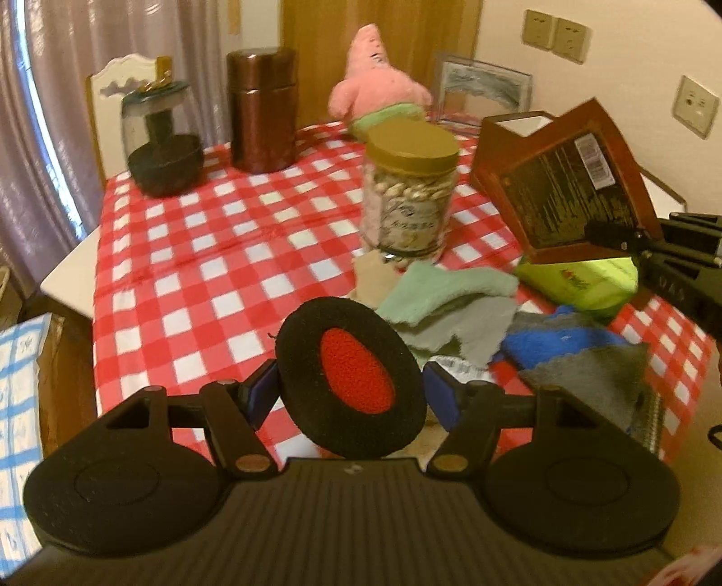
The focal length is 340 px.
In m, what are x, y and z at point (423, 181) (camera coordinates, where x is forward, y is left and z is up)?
(0.286, -0.063, 0.093)

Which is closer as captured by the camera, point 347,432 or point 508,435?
point 347,432

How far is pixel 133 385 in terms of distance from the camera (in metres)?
0.235

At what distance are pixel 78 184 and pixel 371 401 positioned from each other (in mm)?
1562

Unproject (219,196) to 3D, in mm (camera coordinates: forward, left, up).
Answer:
(438, 188, 125)

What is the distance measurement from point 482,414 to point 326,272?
28.1 centimetres

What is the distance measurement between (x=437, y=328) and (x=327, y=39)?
0.566 metres

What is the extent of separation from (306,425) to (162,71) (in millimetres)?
873

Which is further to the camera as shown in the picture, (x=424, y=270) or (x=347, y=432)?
(x=424, y=270)

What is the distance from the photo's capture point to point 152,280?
31.9cm

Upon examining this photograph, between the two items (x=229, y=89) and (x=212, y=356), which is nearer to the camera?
(x=212, y=356)

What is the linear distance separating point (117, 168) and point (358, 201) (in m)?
0.884

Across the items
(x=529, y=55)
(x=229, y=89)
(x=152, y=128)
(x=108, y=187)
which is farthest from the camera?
(x=529, y=55)

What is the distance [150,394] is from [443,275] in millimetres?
248

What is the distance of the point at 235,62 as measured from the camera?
1.216ft

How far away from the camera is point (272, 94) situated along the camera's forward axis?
41.1cm

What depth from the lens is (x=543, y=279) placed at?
0.323 m

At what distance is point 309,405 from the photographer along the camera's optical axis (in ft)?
0.416

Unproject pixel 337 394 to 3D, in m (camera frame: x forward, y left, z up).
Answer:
(0.134, 0.006, -0.045)

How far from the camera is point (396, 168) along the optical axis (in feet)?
0.916

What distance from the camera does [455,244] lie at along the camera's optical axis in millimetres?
392

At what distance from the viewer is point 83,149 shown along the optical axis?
95.8 centimetres

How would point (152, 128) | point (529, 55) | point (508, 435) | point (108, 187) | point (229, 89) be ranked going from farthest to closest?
point (529, 55)
point (108, 187)
point (229, 89)
point (152, 128)
point (508, 435)
